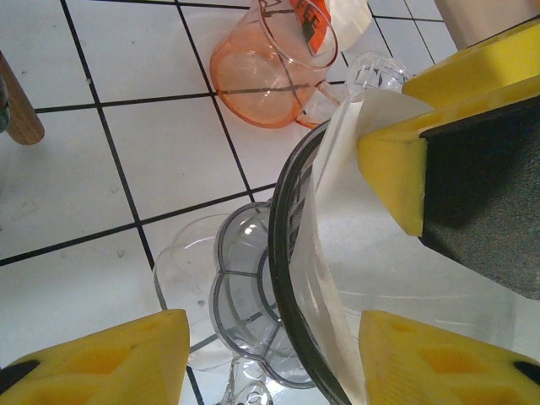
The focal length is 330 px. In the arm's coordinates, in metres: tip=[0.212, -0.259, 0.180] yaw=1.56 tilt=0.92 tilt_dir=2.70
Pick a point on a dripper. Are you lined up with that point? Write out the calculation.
Dripper: pixel (304, 298)
Where the gripper would land if lowered vertically: (273, 325)
Offset right in the picture ≈ 0.006 m
Offset up in the picture ≈ 0.007 m
Picture right, in the arm's axes = (cos(yaw), sin(yaw)) = (cos(1.56), sin(1.56)) = (0.011, 1.000)
Picture up, in the arm's axes = (-sin(yaw), cos(yaw)) = (-1.000, 0.011)
Move = offset right × picture right + offset up × picture up = 0.006 × (0.011, 1.000) + 0.007 × (-1.000, 0.011) = (-0.007, 0.006) m
Target = tip + move = (0.212, -0.259) + (-0.007, 0.006) = (0.205, -0.253) m
Length of the move = √((-0.007)² + 0.006²) = 0.009 m
Lined up (within 0.02 m)? 0.009 < 0.02, so yes
